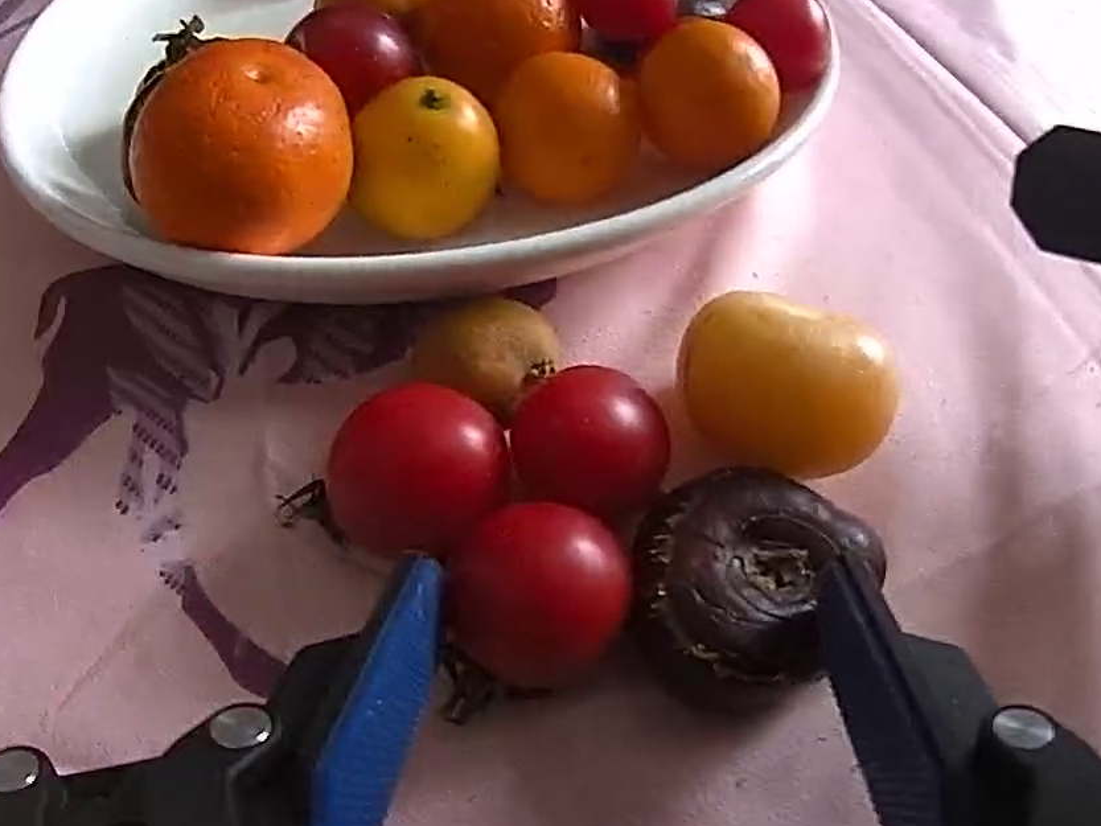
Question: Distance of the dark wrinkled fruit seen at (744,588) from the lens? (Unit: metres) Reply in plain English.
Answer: From the viewpoint of this photo, the dark wrinkled fruit seen at (744,588) is 0.13 metres away.

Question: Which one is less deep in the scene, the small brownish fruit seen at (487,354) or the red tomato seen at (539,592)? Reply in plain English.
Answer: Between the small brownish fruit seen at (487,354) and the red tomato seen at (539,592), the lens is nearest to the red tomato.

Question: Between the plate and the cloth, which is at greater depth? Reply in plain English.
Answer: Of the plate and the cloth, the more distant from the viewpoint is the cloth.

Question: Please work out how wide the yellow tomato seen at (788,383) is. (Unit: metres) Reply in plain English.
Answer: The true width of the yellow tomato seen at (788,383) is 0.04 metres.

